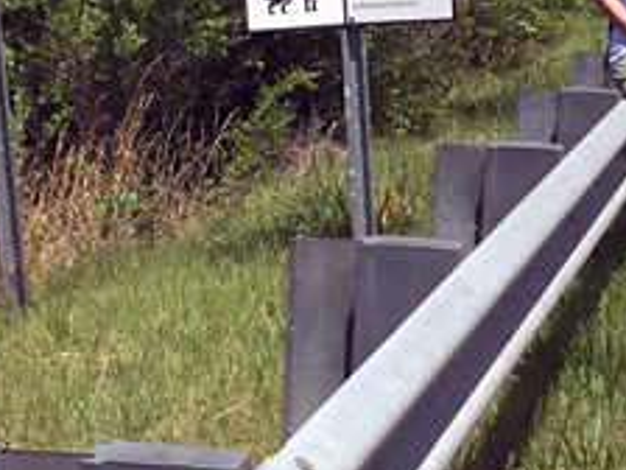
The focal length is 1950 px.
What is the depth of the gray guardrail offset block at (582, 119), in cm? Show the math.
Edge pixels: (558, 144), (613, 89)
Real size: about 27.9 cm
Apparent size = sqrt((613 - 558)^2 + (144 - 89)^2) = 78 px
Distance = focal length * real size / apparent size = 1950 * 27.9 / 78 = 697.5 cm
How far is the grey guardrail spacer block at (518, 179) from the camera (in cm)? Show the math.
Edge pixels: (562, 152), (480, 236)
Real size: about 35.7 cm
Apparent size = sqrt((562 - 480)^2 + (236 - 152)^2) = 117 px
Distance = focal length * real size / apparent size = 1950 * 35.7 / 117 = 595.0 cm
